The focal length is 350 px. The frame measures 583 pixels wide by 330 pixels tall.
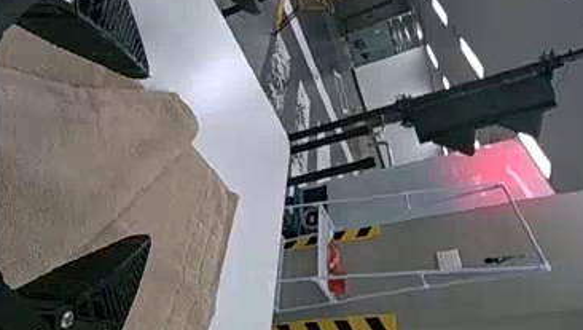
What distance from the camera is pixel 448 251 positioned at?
2135mm

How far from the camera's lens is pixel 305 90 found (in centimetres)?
478.1

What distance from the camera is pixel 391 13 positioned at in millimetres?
6589

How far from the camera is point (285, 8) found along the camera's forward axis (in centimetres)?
475.3

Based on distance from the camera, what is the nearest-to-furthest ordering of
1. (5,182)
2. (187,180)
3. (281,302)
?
(5,182) < (187,180) < (281,302)

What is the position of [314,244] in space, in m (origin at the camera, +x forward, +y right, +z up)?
(2.534, 0.165, -0.577)

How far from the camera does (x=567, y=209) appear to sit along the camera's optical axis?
2.022m

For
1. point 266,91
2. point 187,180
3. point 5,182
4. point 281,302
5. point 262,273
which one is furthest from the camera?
point 266,91

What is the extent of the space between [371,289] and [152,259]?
199.6 centimetres

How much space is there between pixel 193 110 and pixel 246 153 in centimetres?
15.8

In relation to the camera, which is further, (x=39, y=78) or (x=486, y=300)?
(x=486, y=300)

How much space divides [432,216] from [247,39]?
88.48 inches

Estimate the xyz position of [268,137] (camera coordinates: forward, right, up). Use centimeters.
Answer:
(76.0, -5.1, 6.0)

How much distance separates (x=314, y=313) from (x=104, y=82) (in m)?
2.104

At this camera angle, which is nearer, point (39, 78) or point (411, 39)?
point (39, 78)

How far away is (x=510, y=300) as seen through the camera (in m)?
1.822

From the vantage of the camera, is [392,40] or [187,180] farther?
[392,40]

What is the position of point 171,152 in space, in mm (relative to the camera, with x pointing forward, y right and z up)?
(425, -150, 16)

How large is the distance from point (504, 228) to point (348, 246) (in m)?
0.958

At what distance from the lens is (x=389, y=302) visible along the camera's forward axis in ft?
6.734

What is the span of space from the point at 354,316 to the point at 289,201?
1.194 metres

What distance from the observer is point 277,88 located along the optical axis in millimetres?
3714

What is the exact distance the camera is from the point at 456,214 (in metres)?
2.287
